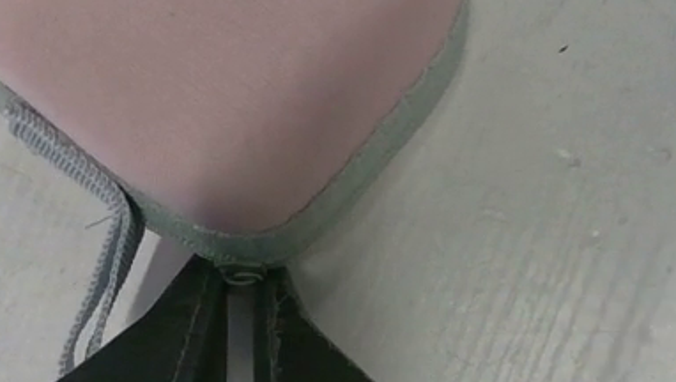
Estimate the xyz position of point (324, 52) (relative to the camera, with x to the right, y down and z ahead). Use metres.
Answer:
(-0.002, -0.021, 0.113)

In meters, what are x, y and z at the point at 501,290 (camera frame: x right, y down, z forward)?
(0.031, 0.019, 0.152)

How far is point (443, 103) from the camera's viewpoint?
155 mm

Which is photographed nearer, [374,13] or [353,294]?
[374,13]

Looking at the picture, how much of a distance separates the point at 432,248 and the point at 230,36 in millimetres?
64

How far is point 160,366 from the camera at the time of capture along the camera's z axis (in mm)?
88

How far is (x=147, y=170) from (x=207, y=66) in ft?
0.06

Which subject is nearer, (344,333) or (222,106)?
(222,106)

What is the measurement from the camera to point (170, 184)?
0.11 m

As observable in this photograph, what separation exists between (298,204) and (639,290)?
0.07 metres

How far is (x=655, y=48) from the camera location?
0.507ft

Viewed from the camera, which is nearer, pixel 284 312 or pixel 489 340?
pixel 284 312

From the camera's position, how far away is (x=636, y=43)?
0.15 m

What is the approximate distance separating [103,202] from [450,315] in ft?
0.24

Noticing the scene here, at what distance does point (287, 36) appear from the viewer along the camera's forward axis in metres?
0.11

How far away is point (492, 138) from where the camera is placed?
154 millimetres

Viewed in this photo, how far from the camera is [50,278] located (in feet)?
0.50

